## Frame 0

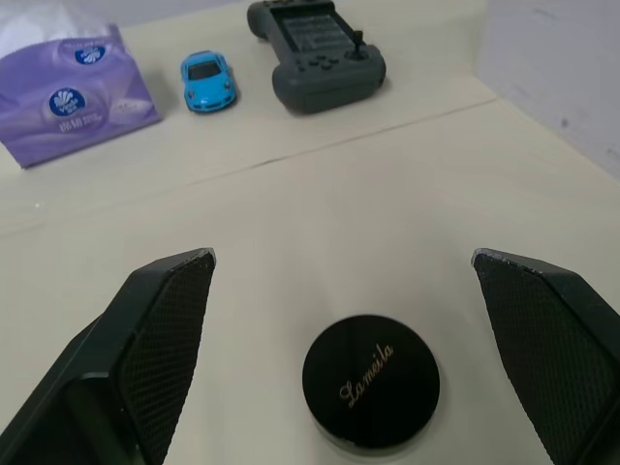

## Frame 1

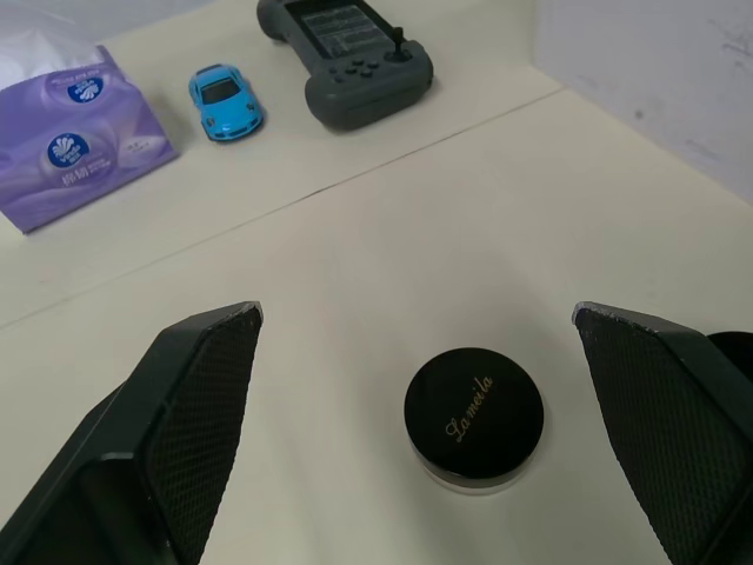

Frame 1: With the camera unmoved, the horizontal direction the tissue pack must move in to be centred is right.
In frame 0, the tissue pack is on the left.
